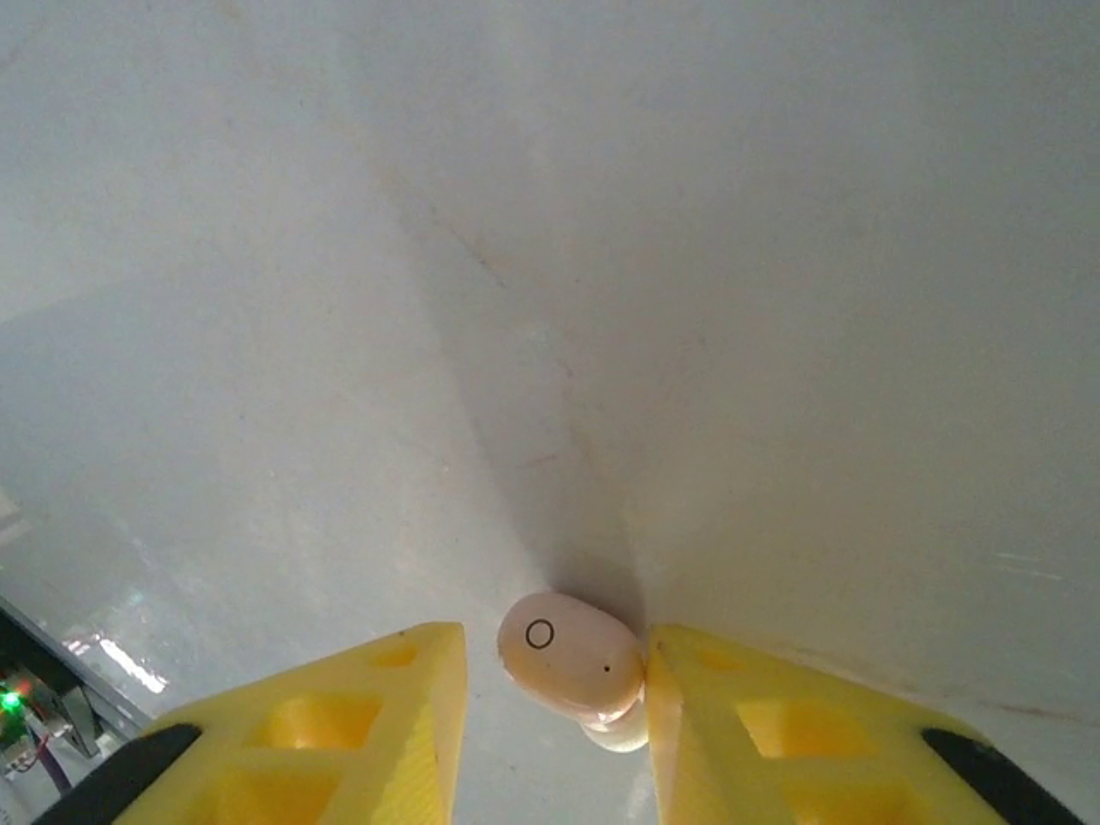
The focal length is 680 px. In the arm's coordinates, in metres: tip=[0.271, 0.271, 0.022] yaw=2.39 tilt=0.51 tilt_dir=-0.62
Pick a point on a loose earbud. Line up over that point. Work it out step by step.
Loose earbud: pixel (564, 653)
Where the gripper would land: (556, 654)
Offset right in the image ≈ 0.001 m
Offset up in the image ≈ 0.001 m
Image right, in the arm's axes = (cos(yaw), sin(yaw)) = (cos(2.39), sin(2.39)) = (-0.731, 0.683)
Image up, in the arm's axes = (-sin(yaw), cos(yaw)) = (-0.683, -0.731)
Move = offset right * image right + offset up * image up = 0.001 * (-0.731, 0.683) + 0.001 * (-0.683, -0.731) = (-0.001, 0.000) m
Target = tip + move = (0.271, 0.271) + (-0.001, 0.000) = (0.270, 0.271) m
Distance to move = sqrt((-0.001)^2 + 0.000^2) = 0.001 m
Lined up to begin with (within 0.02 m)? 0.001 < 0.02, so yes
